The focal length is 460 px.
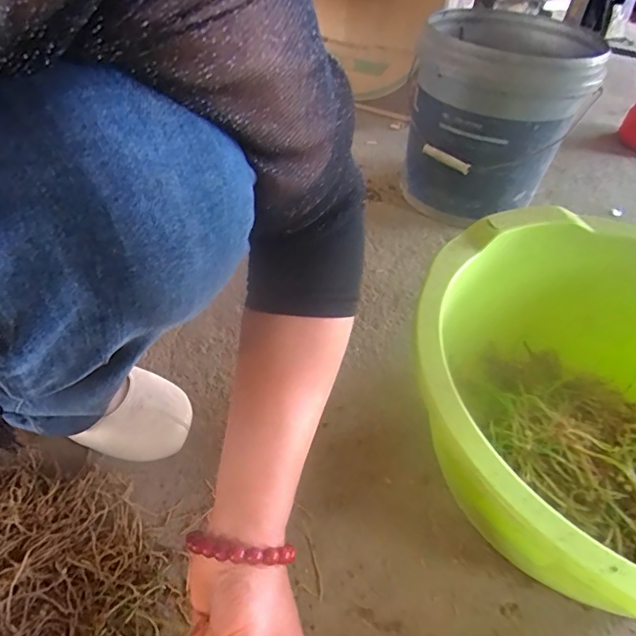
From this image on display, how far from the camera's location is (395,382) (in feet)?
1.807

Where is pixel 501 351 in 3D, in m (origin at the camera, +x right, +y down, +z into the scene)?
(0.228, 0.042, 0.573)

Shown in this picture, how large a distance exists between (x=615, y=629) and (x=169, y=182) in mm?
480

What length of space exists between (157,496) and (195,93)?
38.2 centimetres

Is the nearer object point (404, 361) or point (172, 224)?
point (172, 224)

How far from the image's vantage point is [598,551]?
0.261 metres

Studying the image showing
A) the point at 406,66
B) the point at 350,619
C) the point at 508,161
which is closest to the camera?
the point at 350,619

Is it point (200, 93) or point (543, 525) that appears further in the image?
point (543, 525)

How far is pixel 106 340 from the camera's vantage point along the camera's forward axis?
19.0 cm

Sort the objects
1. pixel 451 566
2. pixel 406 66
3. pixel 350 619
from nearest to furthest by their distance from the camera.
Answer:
pixel 350 619 → pixel 451 566 → pixel 406 66

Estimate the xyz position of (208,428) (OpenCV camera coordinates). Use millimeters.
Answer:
(-117, 118, 487)

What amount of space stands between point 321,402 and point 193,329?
12.57 inches

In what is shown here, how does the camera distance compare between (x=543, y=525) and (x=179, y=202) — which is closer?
(x=179, y=202)

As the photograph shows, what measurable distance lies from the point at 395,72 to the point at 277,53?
0.887 meters

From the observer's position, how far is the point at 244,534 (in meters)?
0.273

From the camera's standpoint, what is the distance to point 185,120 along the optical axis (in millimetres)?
159

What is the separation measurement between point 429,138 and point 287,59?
0.637 metres

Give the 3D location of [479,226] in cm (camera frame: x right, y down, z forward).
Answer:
(16.2, -9.2, 46.3)

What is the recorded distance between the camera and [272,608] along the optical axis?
0.858 feet

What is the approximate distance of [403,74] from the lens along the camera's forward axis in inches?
35.37

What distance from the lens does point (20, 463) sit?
1.425 ft

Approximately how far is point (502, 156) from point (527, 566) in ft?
1.855

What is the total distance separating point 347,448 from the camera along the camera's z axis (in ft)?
1.579
